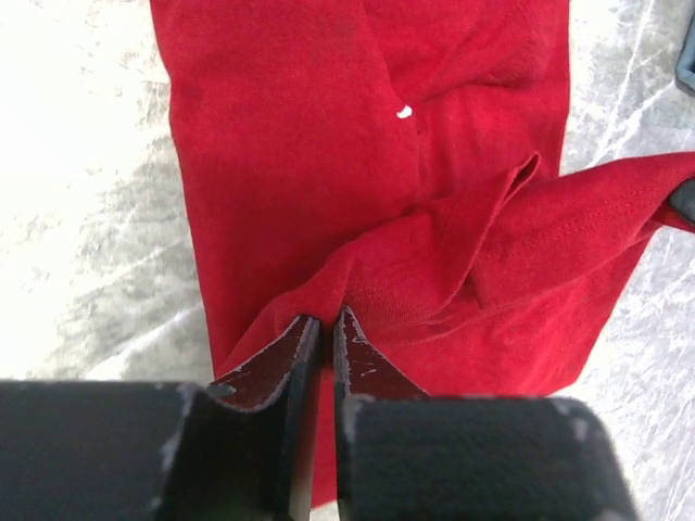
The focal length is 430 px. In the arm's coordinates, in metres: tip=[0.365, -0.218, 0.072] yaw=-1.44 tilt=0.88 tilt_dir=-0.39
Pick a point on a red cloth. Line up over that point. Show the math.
Red cloth: at (481, 266)
Going straight down, the gripper lands at: (280, 290)
Error right in the image ≈ 0.070 m
Error up in the image ≈ 0.012 m
Image right, in the arm's axes = (cos(yaw), sin(yaw)) = (cos(-1.44), sin(-1.44)) = (0.130, -0.991)
Image up, in the arm's axes = (-sin(yaw), cos(yaw)) = (0.991, 0.130)
Move = error right × image right + error up × image up = 0.070 × (0.130, -0.991) + 0.012 × (0.991, 0.130) = (0.021, -0.068) m
New position = tip + move = (0.365, -0.218) + (0.021, -0.068) = (0.386, -0.286) m
Length of the move = √(0.021² + (-0.068)²) = 0.071 m
Lined up already (within 0.02 m)? 0.071 ≥ 0.02, so no
